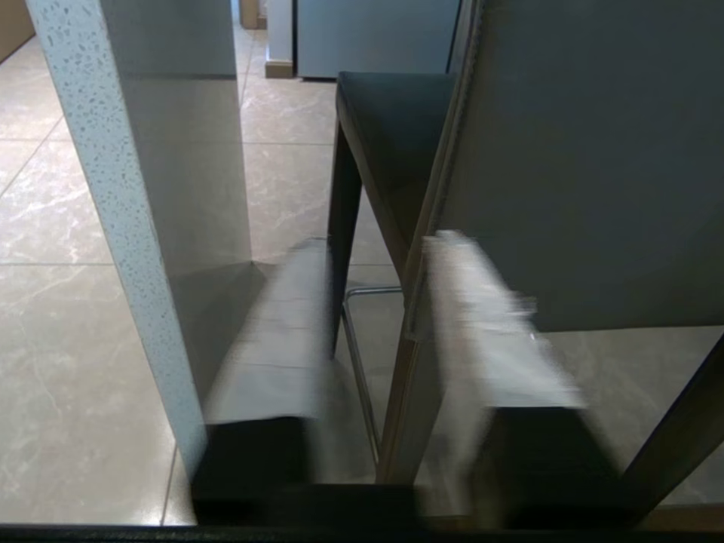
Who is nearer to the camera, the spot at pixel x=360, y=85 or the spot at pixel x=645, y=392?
The spot at pixel x=360, y=85
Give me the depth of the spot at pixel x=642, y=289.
359 mm
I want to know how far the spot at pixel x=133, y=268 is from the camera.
363 mm
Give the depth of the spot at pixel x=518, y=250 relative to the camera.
314 mm
